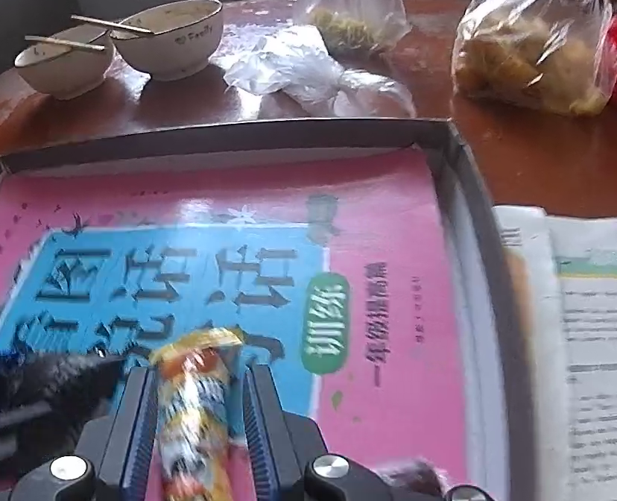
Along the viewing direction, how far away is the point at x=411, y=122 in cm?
24.4 cm

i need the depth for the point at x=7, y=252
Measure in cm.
23.7 cm

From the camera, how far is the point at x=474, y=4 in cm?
35.4 cm

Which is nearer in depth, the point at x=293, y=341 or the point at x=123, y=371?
the point at x=123, y=371

